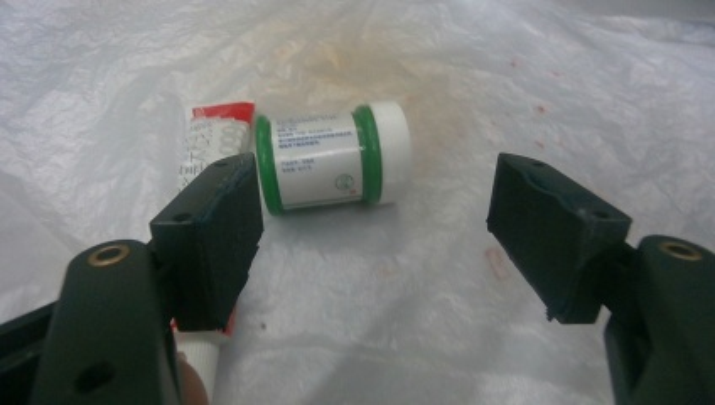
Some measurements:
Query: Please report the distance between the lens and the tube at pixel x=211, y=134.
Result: 162 mm
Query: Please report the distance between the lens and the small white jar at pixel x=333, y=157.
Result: 130 mm
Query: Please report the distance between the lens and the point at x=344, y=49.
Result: 211 mm
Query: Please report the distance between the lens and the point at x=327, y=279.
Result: 137 mm
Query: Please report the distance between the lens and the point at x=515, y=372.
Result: 125 mm
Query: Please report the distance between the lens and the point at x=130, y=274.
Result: 67 mm
